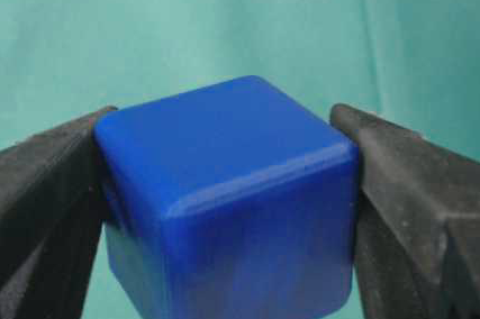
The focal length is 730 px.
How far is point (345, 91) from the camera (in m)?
0.431
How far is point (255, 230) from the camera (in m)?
0.122
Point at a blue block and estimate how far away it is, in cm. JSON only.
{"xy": [231, 190], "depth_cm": 11.7}
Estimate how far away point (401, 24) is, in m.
0.451
